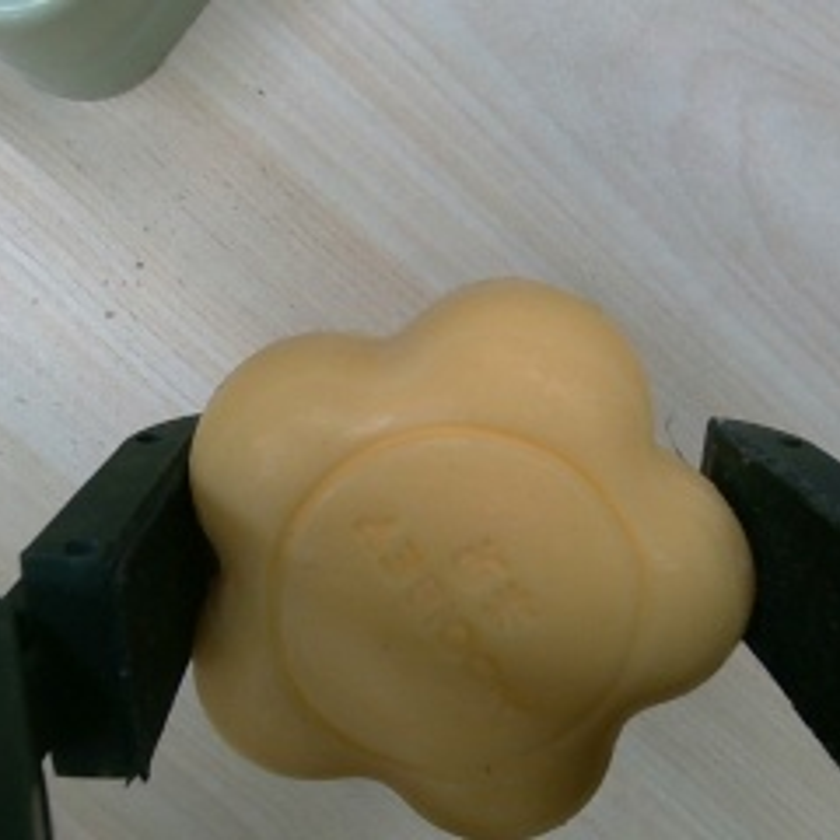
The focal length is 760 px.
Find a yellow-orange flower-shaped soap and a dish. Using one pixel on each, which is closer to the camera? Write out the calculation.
Yellow-orange flower-shaped soap: pixel (463, 554), depth ≈ 7.2 cm
Dish: pixel (78, 36), depth ≈ 13.3 cm
Comparison: 7.2 < 13.3
Answer: yellow-orange flower-shaped soap
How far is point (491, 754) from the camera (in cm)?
7.5
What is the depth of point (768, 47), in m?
0.15
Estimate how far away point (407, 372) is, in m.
0.07
